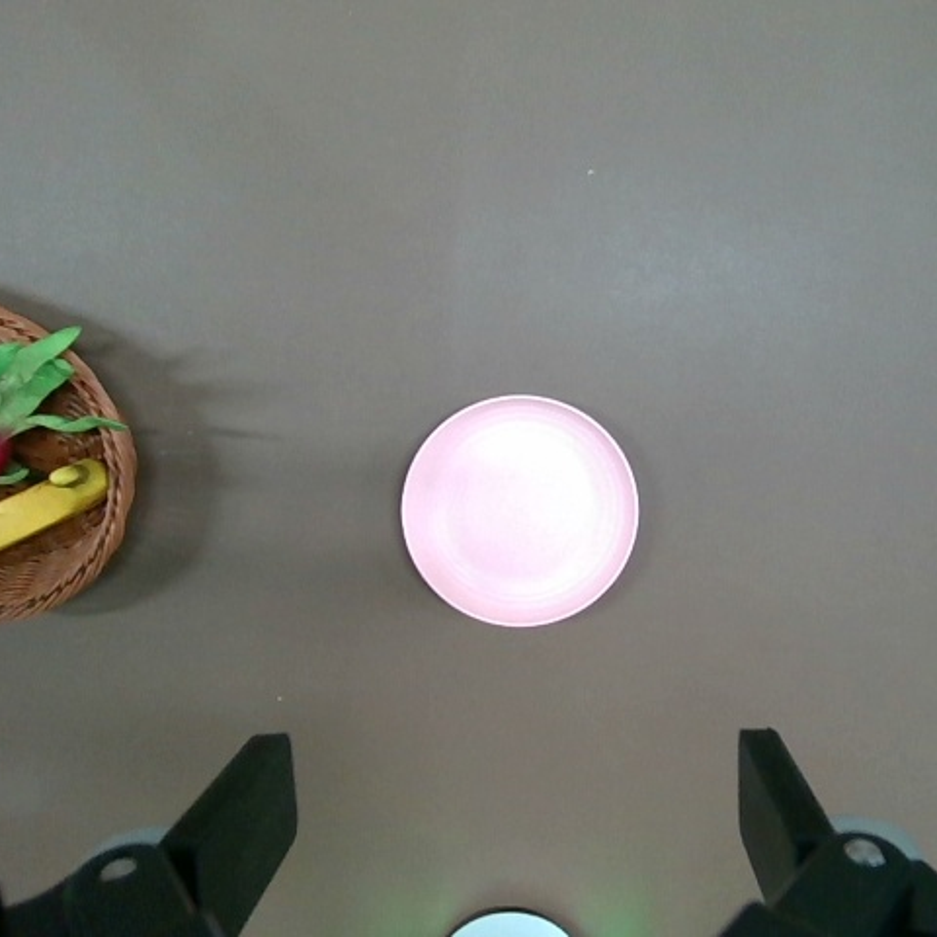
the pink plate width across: 0.196 meters.
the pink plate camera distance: 0.645 meters.
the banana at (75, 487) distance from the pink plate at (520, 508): 0.345 meters.
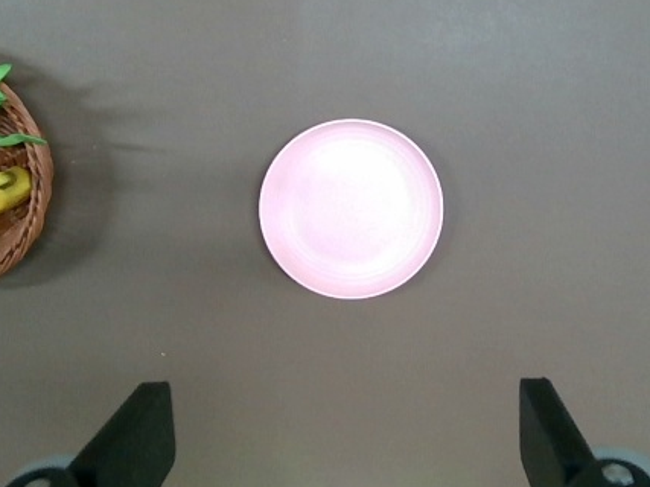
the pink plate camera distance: 0.645 meters.
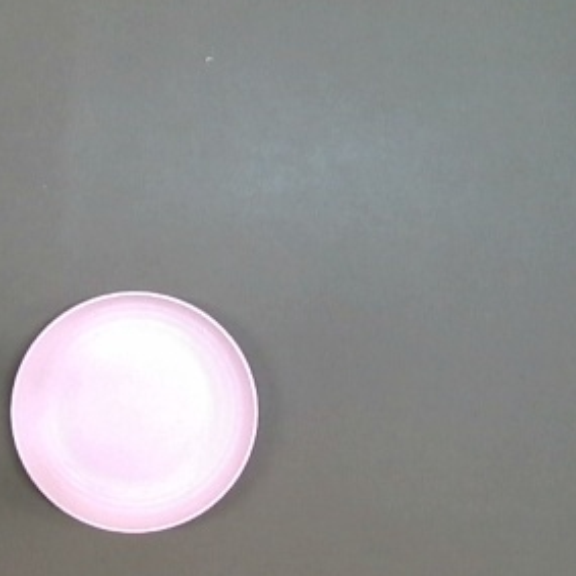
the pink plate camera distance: 0.644 meters.
